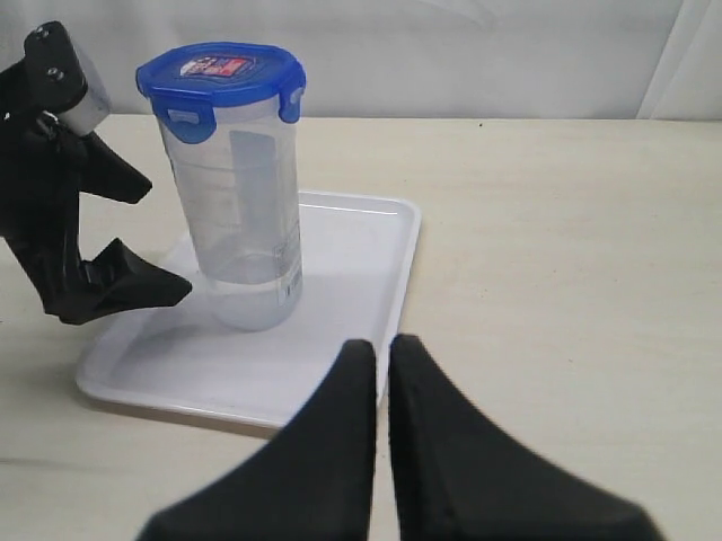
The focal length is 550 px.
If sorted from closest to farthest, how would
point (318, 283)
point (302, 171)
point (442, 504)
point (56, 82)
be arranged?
point (442, 504), point (56, 82), point (318, 283), point (302, 171)

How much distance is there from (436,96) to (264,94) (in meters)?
0.451

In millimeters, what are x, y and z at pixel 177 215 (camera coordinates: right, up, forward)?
(-168, 30, 516)

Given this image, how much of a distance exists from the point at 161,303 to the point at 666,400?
0.318 meters

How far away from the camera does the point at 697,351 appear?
37.7cm

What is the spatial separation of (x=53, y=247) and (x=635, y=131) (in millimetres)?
635

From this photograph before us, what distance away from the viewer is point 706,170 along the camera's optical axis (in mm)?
590

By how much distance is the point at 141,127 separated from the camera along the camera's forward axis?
0.676 meters

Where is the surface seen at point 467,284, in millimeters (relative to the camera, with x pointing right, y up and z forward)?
(84, -28, 433)

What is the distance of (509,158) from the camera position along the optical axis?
61.3 cm

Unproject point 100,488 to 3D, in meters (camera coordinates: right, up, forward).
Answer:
(-0.137, -0.127, 0.297)

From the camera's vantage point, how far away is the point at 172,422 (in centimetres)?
33.1

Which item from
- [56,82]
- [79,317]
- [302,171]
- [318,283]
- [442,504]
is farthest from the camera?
[302,171]

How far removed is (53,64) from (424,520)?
0.283 meters

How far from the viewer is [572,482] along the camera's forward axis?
6.3 centimetres

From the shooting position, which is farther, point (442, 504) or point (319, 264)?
point (319, 264)

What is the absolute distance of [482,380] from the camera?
1.167 feet

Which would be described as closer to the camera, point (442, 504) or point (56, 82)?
point (442, 504)

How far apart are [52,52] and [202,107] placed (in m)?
0.075

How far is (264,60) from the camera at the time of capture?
30.9 centimetres

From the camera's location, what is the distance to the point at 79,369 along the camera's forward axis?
0.352 m

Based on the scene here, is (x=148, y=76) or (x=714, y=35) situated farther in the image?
(x=714, y=35)

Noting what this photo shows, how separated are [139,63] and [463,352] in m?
0.536
